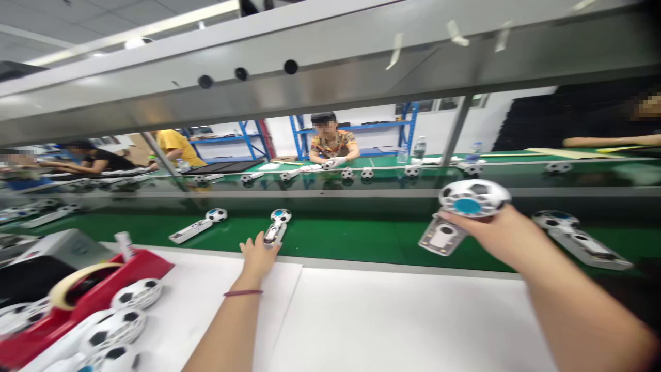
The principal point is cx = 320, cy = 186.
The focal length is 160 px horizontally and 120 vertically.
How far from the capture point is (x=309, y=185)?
13.041 feet

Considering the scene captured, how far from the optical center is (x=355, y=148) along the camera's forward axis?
4.017 ft

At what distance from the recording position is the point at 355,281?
0.317m

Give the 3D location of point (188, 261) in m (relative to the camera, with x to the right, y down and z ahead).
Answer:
(-0.335, 0.252, 0.413)

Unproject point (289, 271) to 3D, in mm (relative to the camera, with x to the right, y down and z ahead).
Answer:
(-67, 245, 356)

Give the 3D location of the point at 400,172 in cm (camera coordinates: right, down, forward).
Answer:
(59.8, -14.1, 120.3)

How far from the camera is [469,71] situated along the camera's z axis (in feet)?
2.354

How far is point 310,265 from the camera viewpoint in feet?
1.214

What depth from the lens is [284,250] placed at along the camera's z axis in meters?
0.437

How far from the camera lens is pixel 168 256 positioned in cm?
43.7

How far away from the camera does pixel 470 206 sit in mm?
201

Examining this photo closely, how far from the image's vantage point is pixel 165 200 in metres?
1.436
